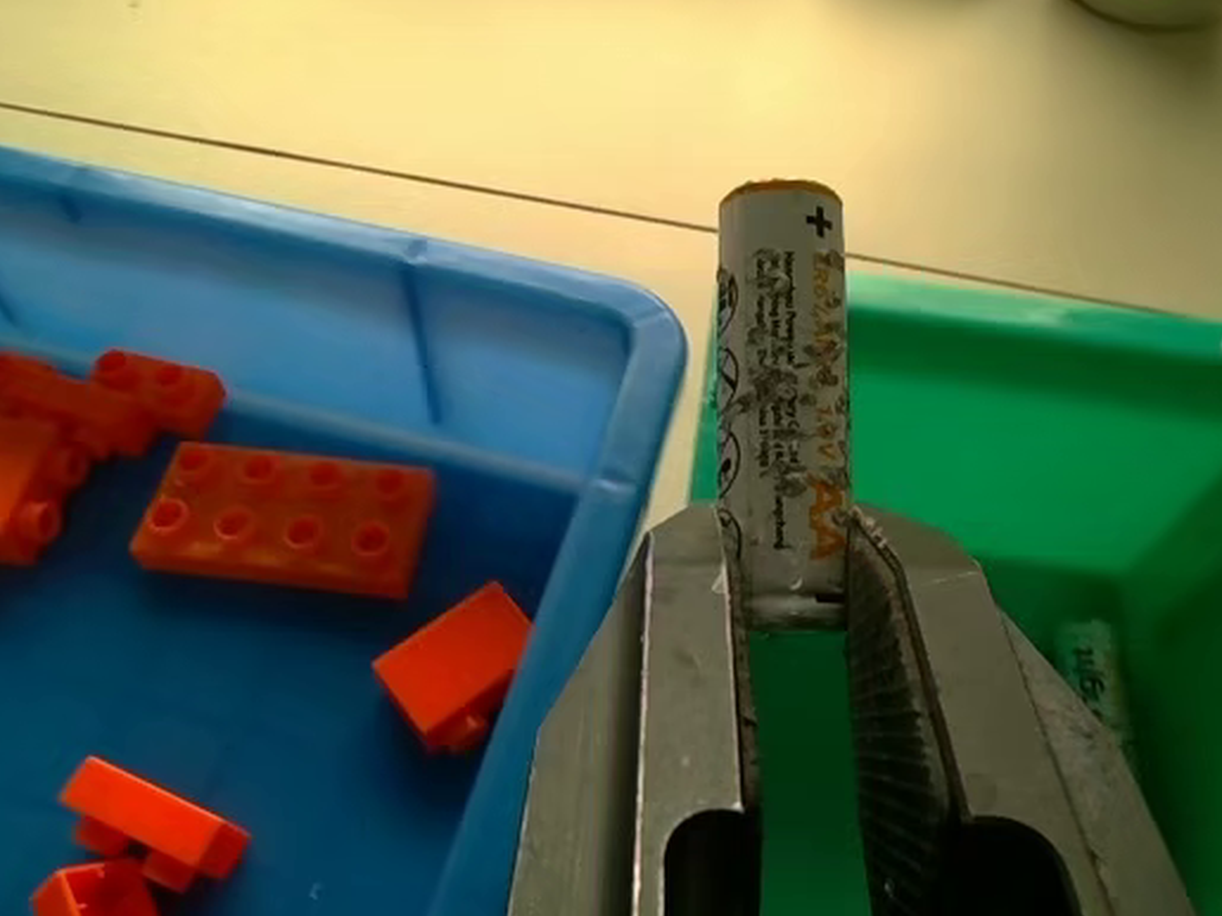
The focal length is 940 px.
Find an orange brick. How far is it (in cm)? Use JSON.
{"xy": [236, 513], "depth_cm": 21.4}
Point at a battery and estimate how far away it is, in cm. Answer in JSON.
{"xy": [784, 350], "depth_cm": 10.5}
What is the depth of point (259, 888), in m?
0.182
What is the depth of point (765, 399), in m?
0.104
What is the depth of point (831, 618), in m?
0.093
